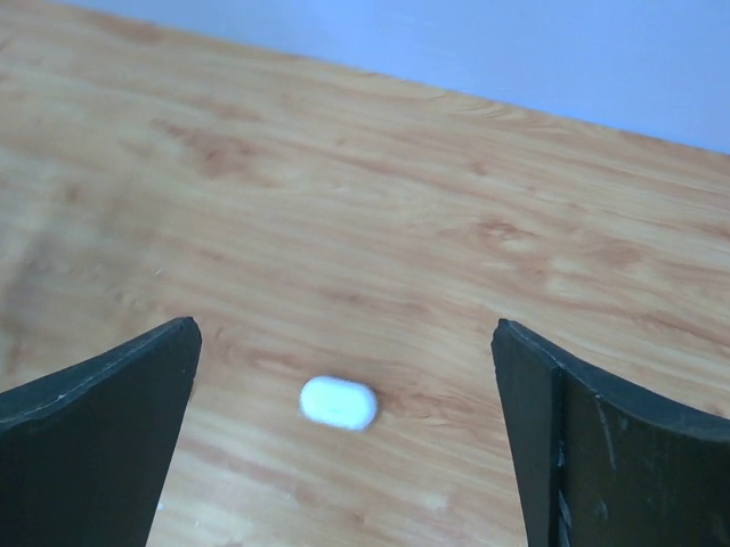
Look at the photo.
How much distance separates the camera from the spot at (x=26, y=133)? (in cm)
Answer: 55.9
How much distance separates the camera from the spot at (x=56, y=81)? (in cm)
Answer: 58.1
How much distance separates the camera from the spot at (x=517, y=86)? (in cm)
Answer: 51.1
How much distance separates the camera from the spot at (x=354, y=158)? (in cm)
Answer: 52.5
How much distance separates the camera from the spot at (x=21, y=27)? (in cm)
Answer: 61.1
